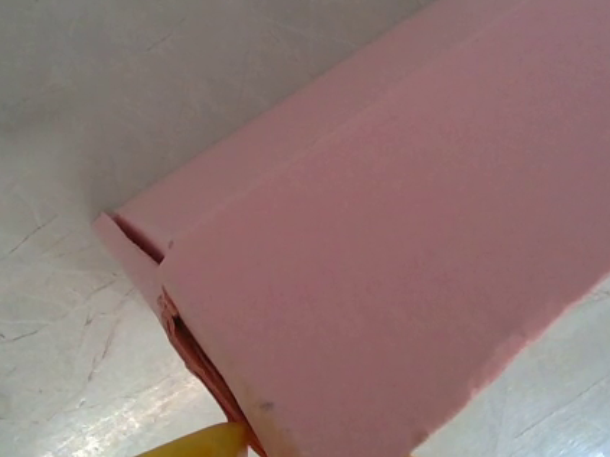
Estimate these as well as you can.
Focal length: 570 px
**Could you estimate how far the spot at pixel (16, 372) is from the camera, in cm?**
approx. 16.4 cm

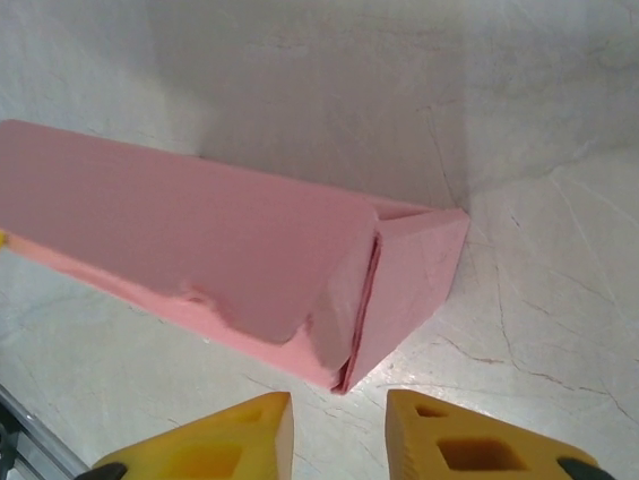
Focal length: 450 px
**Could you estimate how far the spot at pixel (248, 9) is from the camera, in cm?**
approx. 22.8 cm

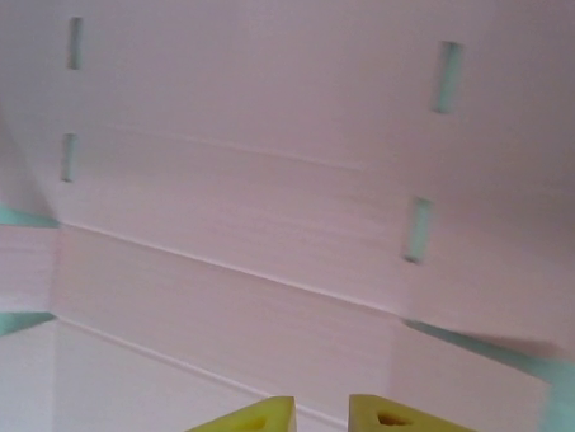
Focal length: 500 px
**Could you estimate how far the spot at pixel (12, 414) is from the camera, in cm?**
approx. 23.9 cm

